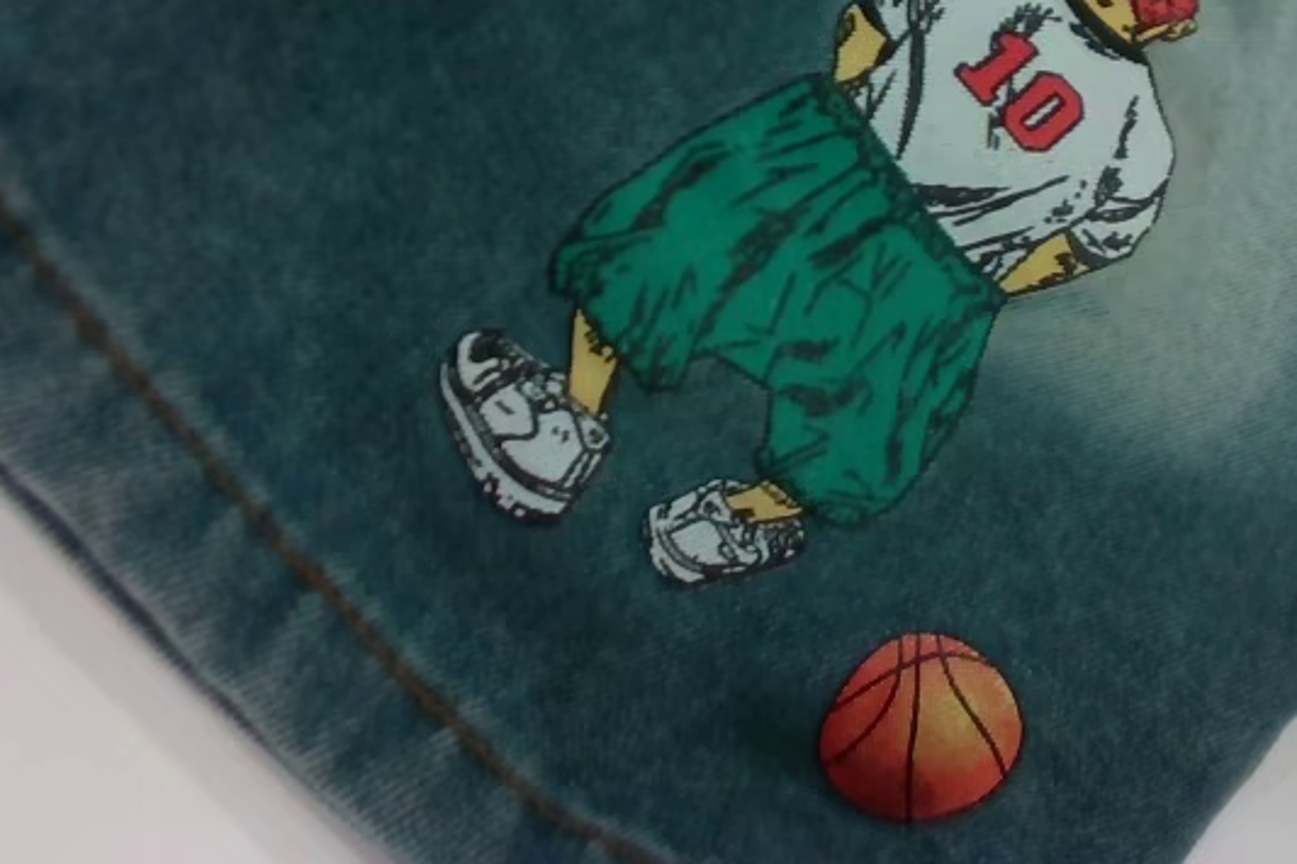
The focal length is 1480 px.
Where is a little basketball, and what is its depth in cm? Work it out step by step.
Position in the image: (923, 726)
Endpoints: (856, 670), (985, 799)
Size in the image = √((985 − 856)² + (799 − 670)²) = 182 px
Real size ≈ 2.6 cm
Distance from the camera = focal length × real size / size in the image = 1480 × 2.6 / 182 = 21.1 cm
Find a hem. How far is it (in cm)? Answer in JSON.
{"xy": [193, 475], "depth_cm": 17.4}
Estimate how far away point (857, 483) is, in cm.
21.7
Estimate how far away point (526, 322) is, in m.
0.199
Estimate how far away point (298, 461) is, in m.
0.180
